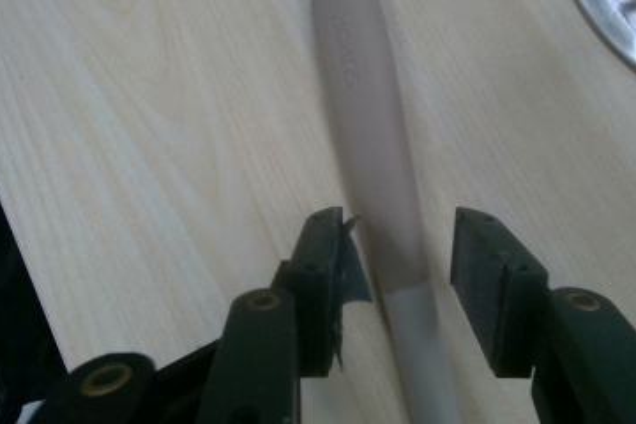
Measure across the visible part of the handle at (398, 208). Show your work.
Real size: about 1.9 cm
Edges: (360, 216), (420, 205)
Size in the image = sqrt((420 - 360)^2 + (216 - 205)^2) = 61 px
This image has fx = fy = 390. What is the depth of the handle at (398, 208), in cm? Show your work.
Distance from the camera = focal length * real size / size in the image = 390 * 1.9 / 61 = 12.1 cm
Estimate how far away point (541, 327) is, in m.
0.070
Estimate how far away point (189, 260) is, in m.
0.124
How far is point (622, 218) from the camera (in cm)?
12.6
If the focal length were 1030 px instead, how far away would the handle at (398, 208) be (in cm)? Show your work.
Distance from the camera = focal length * real size / size in the image = 1030 * 1.9 / 61 = 32.1 cm
